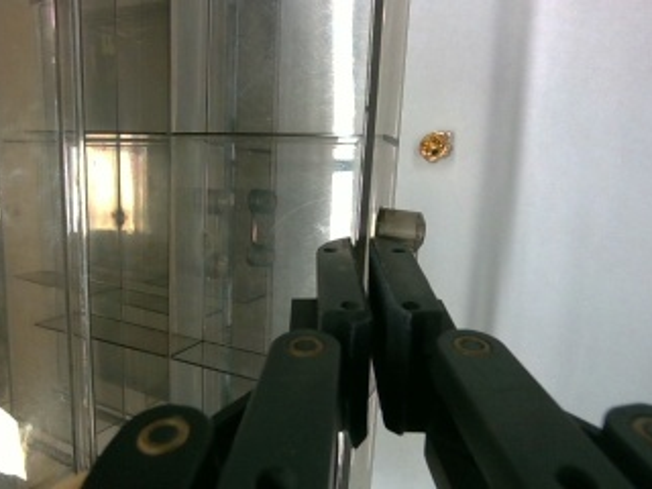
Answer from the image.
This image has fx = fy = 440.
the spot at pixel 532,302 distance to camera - 18 cm.
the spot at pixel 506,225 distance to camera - 18 cm.
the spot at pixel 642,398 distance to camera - 17 cm.
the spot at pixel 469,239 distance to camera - 18 cm.
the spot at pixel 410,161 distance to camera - 19 cm.
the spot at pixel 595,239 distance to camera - 17 cm.
